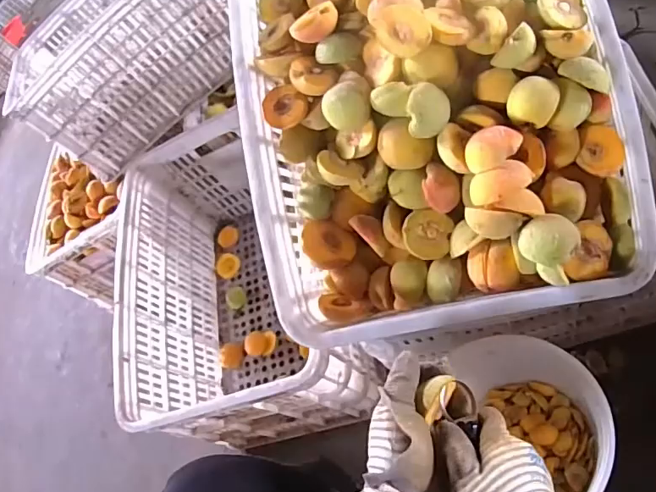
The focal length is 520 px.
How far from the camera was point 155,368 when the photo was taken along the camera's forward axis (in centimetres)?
83.3

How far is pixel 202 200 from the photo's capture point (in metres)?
1.085

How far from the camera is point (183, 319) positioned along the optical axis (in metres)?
0.965

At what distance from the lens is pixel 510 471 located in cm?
33.7

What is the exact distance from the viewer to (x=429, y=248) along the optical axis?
1.584 feet

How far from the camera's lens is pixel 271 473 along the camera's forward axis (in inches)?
17.75

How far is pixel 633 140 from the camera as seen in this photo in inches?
15.48
